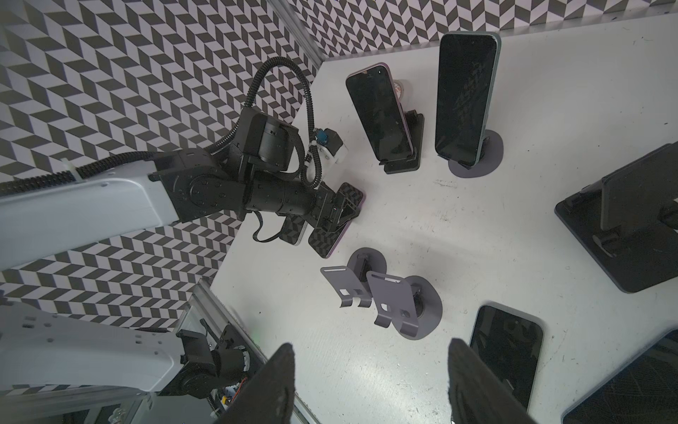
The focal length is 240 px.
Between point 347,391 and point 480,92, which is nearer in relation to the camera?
point 480,92

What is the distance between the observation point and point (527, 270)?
0.987ft

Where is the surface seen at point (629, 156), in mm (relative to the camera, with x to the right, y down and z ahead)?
(327, -78, 287)

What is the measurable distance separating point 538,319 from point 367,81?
36.1 cm

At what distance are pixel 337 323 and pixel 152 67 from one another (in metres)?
0.62

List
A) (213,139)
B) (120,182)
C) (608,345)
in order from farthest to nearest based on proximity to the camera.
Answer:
(213,139), (608,345), (120,182)

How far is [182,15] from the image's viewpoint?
0.50m

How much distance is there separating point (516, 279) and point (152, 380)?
0.52 meters

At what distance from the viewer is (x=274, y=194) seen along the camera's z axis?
0.34 m

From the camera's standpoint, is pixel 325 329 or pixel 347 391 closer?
pixel 347 391

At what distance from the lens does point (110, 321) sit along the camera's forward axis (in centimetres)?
55.2

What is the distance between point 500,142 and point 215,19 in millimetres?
672

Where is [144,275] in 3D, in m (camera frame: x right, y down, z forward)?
(-0.538, 0.123, 0.580)

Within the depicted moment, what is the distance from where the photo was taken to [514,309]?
295 millimetres

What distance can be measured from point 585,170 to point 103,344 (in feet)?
2.13

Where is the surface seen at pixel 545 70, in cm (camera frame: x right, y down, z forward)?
(29.1, -22.9, 37.4)

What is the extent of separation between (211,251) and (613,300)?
0.83m

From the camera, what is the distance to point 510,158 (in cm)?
35.6

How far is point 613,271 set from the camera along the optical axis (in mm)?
254

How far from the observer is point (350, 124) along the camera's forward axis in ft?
1.85

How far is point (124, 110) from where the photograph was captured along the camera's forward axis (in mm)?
477

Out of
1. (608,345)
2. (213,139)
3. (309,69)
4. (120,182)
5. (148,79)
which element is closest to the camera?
(120,182)

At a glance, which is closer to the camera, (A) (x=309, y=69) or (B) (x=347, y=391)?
(B) (x=347, y=391)
